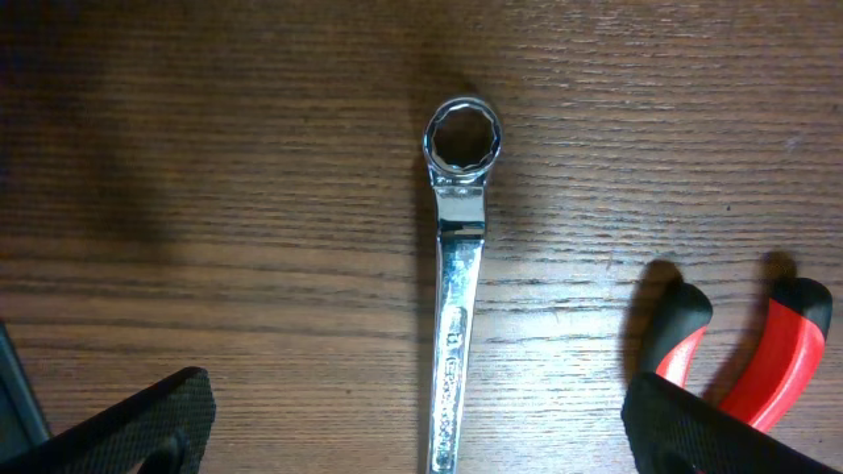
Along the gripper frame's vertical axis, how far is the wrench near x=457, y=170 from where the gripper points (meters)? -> 0.043 metres up
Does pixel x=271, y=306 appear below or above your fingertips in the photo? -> above
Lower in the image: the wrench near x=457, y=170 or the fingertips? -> the fingertips
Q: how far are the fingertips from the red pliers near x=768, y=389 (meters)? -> 0.115 metres
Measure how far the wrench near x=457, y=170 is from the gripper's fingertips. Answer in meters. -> 0.051 metres
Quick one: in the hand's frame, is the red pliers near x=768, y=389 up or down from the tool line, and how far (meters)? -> 0.027 metres down
